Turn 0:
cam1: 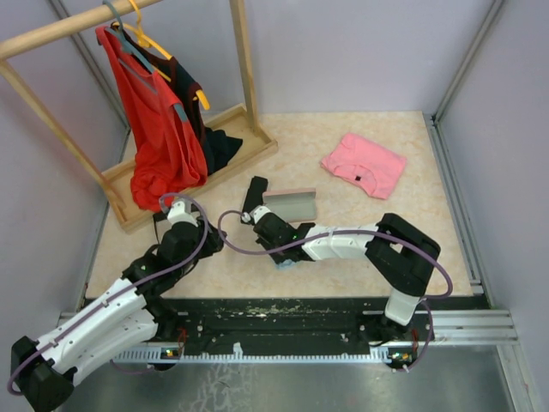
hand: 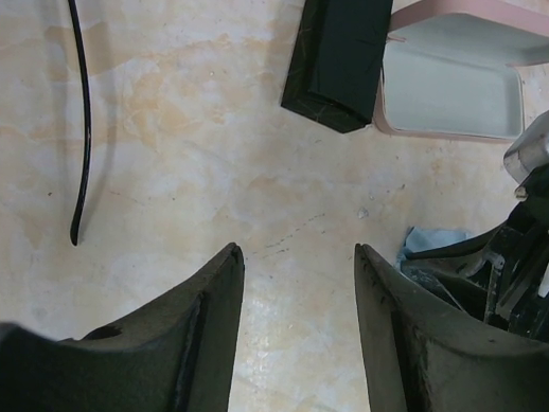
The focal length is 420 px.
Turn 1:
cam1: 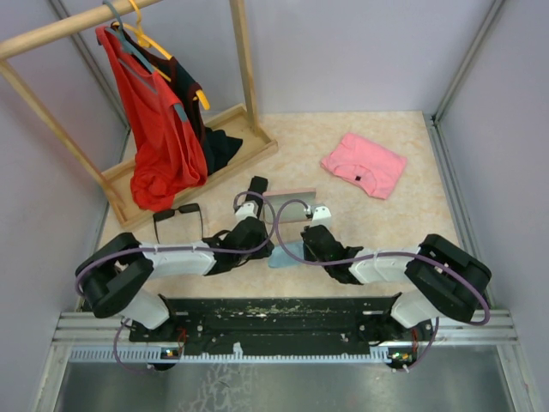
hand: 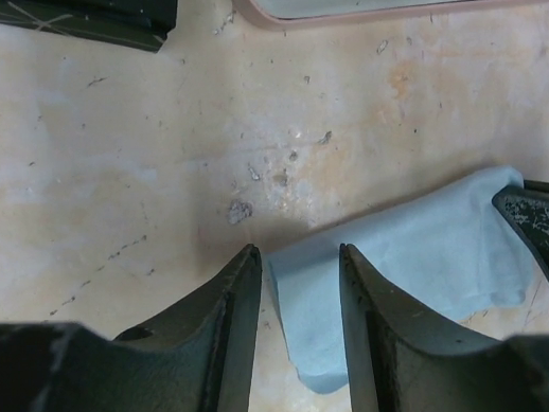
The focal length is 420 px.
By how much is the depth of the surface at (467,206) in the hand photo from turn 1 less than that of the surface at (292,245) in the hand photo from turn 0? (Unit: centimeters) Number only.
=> 9.6
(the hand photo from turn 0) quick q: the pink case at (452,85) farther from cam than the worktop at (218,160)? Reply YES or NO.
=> YES
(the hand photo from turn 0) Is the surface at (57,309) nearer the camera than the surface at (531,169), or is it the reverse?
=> surface at (531,169)
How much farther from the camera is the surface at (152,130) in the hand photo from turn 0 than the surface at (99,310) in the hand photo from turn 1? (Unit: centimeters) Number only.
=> 10.3
